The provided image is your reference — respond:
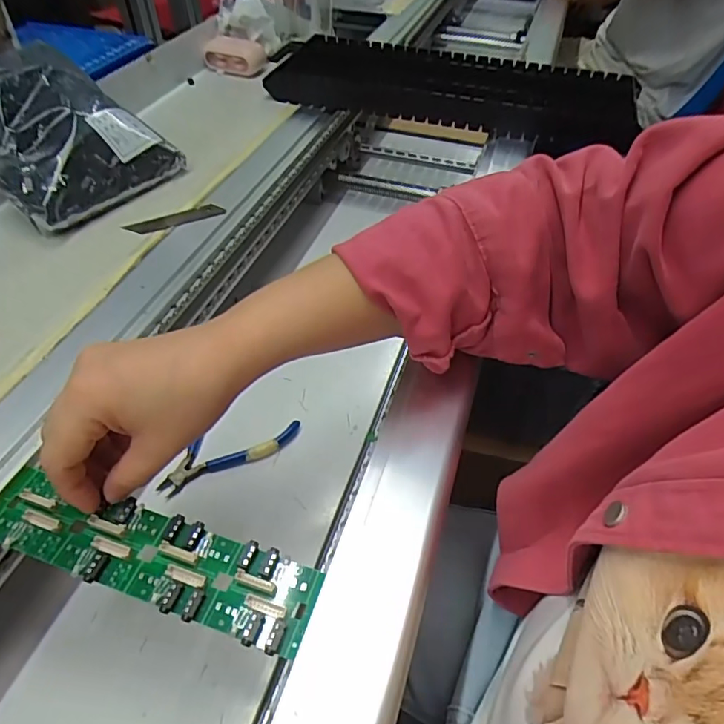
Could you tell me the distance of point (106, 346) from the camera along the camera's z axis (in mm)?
251

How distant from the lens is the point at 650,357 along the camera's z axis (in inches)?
10.18

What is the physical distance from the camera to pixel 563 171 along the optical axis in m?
0.291

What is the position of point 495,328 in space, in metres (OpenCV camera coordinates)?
(0.079, -0.020, 0.306)

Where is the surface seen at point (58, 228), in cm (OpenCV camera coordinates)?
(-24.2, -10.6, 41.4)

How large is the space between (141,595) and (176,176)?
0.377 m

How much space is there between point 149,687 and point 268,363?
0.219m

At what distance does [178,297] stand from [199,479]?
0.467ft

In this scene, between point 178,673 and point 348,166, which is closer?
point 178,673

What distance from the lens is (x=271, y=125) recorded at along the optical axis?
59.5cm

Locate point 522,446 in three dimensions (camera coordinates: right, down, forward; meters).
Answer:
(0.311, 0.163, 1.004)

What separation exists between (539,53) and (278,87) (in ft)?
2.337

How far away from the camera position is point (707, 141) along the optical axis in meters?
0.238

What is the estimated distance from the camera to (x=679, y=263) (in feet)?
0.797

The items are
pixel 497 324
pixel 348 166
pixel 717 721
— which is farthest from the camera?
pixel 348 166

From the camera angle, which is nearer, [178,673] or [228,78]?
[178,673]

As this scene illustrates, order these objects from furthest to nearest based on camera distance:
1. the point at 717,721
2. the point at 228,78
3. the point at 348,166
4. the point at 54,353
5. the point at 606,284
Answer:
1. the point at 348,166
2. the point at 228,78
3. the point at 54,353
4. the point at 606,284
5. the point at 717,721

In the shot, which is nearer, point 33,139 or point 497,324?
point 497,324

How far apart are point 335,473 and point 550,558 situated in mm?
174

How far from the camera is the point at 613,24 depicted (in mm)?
1182

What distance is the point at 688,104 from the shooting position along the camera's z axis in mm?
1179

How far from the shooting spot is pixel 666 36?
1.117 metres

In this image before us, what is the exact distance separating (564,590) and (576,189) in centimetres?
23.2
